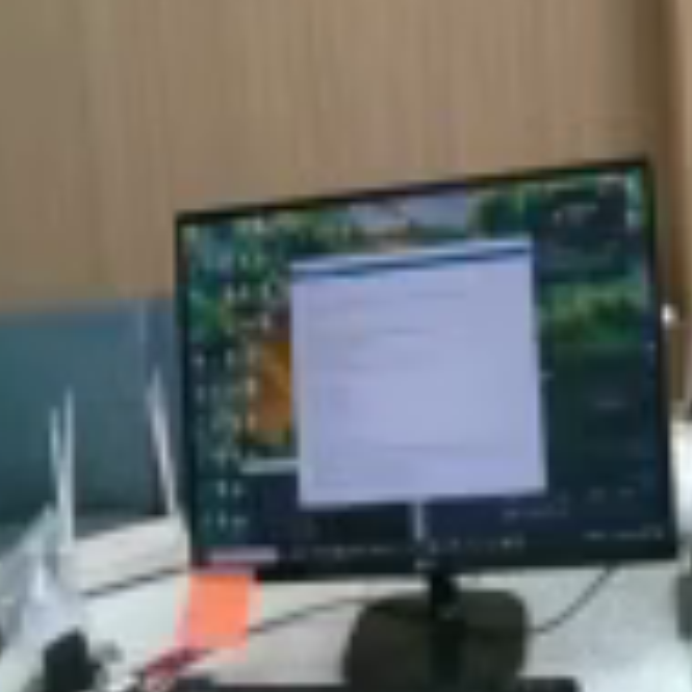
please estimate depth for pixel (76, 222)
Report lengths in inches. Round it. Around 111 inches
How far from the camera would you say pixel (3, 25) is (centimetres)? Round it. Around 277 centimetres
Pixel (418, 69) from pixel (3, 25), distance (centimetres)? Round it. Around 115 centimetres
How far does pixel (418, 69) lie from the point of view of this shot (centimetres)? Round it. Around 268 centimetres
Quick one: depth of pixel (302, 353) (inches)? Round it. Around 45 inches
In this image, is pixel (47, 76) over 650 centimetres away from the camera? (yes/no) No
